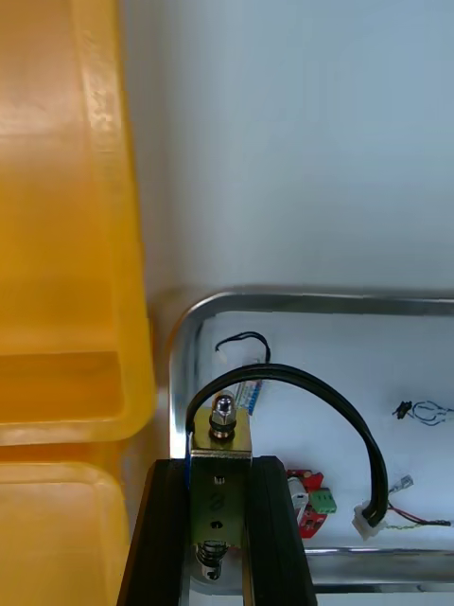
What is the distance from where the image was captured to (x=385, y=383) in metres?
0.27

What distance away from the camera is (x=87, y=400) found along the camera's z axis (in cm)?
20.9

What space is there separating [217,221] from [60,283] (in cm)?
10.6

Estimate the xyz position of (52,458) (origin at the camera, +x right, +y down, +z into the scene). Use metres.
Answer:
(-0.091, 0.091, 0.203)

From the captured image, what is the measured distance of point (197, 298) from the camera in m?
0.24

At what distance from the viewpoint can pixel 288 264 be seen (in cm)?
24.0

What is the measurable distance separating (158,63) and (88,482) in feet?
0.77

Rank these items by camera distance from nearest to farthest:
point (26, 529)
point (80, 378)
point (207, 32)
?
point (207, 32)
point (80, 378)
point (26, 529)

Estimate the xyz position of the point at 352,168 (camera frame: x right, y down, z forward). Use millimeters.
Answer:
(81, -76, 224)

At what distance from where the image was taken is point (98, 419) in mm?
194

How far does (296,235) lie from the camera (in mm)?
235

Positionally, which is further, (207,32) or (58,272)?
(58,272)

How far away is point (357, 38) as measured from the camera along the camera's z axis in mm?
202

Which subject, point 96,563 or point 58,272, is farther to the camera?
point 96,563

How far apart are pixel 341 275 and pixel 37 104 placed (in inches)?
8.14

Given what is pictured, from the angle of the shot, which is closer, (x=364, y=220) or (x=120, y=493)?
(x=120, y=493)

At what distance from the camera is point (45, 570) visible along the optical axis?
0.31 m

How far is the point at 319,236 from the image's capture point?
236mm

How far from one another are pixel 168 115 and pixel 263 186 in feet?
0.22

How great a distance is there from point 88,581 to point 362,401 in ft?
0.93

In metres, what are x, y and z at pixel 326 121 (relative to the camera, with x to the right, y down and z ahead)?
(0.063, -0.100, 0.215)

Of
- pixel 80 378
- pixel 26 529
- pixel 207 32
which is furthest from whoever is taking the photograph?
pixel 26 529

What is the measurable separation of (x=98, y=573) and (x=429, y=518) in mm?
289
